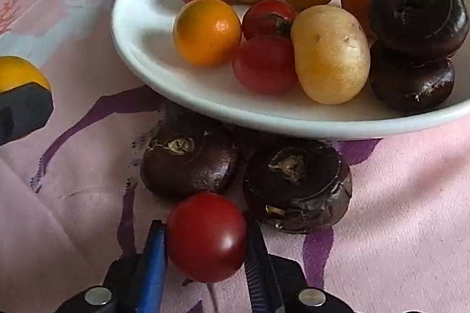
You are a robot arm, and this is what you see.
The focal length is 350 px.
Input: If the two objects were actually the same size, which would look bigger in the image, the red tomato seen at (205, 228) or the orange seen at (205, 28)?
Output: the red tomato
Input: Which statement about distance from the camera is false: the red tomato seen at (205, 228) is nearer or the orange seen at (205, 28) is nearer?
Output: the orange is nearer
